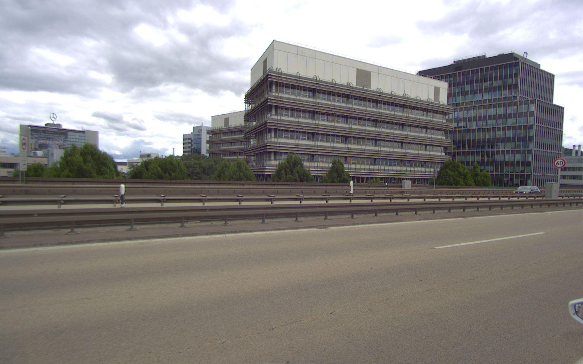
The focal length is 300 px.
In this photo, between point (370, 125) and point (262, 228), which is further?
point (370, 125)

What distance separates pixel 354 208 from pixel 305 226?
4.20 metres

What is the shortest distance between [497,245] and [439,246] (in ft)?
5.41

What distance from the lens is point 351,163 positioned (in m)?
67.2

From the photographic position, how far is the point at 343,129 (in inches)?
2538

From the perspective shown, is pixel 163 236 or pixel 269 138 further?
pixel 269 138

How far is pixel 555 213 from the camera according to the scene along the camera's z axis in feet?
53.3

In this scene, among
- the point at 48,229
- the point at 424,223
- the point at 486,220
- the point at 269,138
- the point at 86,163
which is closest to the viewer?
the point at 48,229

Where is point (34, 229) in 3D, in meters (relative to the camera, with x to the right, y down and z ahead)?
(-6.51, 1.09, 7.51)

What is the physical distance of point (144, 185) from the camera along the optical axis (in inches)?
832

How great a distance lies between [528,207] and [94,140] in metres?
36.1

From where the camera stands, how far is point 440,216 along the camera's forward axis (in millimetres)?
13574

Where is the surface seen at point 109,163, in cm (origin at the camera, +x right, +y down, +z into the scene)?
(-1821, -200, 2947)

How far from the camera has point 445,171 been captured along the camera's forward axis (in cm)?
5542

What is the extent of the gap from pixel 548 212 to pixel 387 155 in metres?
55.2

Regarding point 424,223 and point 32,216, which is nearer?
point 32,216

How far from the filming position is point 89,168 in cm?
2666

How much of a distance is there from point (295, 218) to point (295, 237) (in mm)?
2955

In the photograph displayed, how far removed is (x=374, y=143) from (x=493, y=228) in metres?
62.1

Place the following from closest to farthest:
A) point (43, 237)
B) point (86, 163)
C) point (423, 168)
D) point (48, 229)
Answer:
point (43, 237) < point (48, 229) < point (86, 163) < point (423, 168)

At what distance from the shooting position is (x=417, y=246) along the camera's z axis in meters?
7.05

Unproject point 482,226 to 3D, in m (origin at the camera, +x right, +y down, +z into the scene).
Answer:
(6.70, 1.46, 10.62)

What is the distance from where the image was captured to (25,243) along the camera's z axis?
6437 mm
